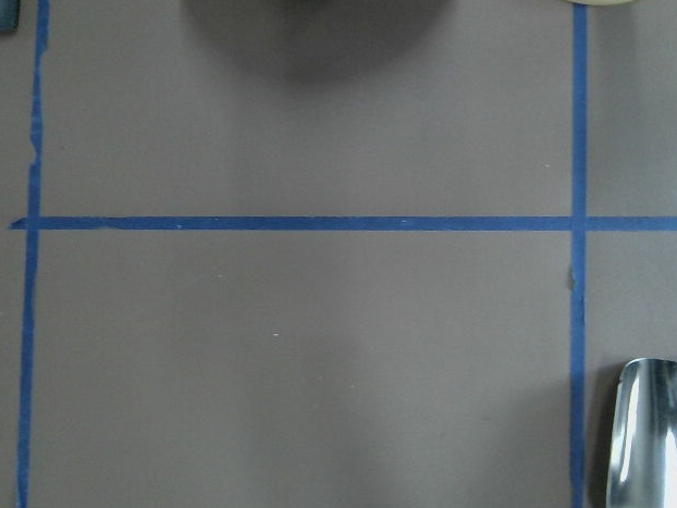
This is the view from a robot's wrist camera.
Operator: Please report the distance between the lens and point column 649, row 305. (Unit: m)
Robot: Roughly 0.351 m
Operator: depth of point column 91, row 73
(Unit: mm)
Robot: Roughly 381 mm
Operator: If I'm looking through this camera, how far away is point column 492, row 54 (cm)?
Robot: Roughly 36.3 cm
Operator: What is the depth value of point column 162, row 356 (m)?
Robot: Roughly 0.372 m
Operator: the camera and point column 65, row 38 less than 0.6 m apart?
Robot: Yes
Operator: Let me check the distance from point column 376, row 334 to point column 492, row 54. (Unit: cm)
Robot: Roughly 21.9 cm
